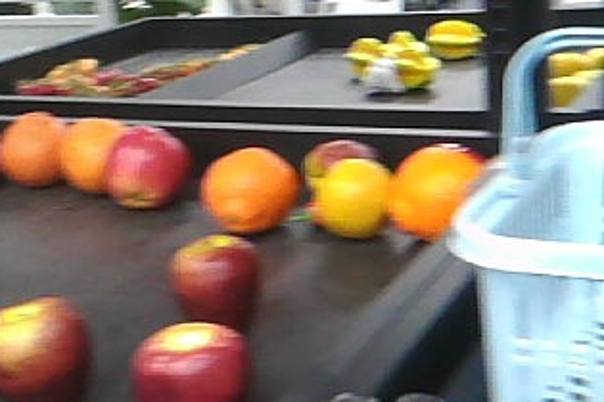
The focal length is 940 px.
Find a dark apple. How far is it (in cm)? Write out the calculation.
Position in the image: (190, 370)
Endpoints: (134, 393), (250, 375)
Apparent span = sqrt((250 - 134)^2 + (393 - 375)^2) = 117 px
True span: about 7.4 cm
Distance from the camera = focal length * true span / apparent span = 940 * 7.4 / 117 = 59.5 cm
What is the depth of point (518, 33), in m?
1.03
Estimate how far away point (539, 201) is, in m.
0.68
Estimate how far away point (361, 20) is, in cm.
195.4
